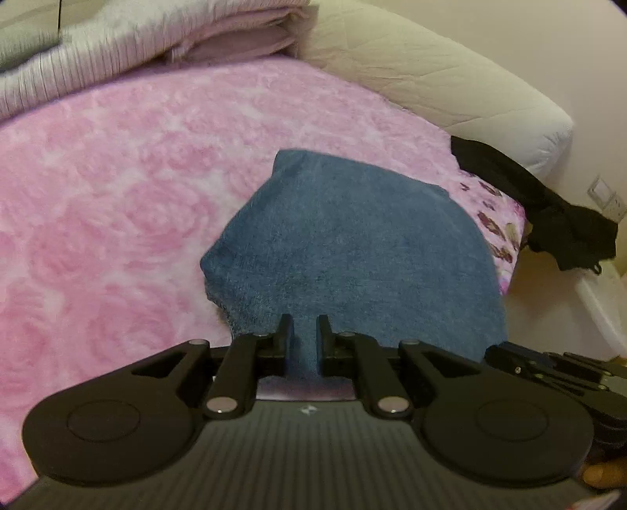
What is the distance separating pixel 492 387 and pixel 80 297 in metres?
0.273

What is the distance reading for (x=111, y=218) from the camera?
0.258 metres

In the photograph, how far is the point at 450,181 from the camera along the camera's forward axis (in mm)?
475

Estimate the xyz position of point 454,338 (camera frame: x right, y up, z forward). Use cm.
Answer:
(11.6, -6.8, 20.9)

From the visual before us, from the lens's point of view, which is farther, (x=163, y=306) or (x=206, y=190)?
(x=206, y=190)

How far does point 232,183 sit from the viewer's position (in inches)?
13.29

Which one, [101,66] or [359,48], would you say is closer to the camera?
[101,66]

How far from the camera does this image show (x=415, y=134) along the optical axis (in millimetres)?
587

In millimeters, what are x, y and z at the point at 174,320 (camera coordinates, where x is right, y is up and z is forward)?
(-104, -51, 205)

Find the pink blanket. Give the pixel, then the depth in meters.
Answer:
(117,196), 0.280 meters

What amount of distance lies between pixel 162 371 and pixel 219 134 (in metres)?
0.411

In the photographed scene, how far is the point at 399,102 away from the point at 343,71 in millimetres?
209

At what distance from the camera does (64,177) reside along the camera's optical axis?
0.902ft

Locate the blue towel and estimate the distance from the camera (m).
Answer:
(352, 251), 0.219 m

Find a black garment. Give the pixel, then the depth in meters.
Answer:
(548, 204), 0.513 meters

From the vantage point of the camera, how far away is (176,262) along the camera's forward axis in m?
0.242

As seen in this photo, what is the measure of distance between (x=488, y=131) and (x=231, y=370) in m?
0.779

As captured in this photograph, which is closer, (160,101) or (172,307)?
(172,307)

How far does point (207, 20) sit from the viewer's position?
20.71 inches

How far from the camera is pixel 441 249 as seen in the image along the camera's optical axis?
249 millimetres
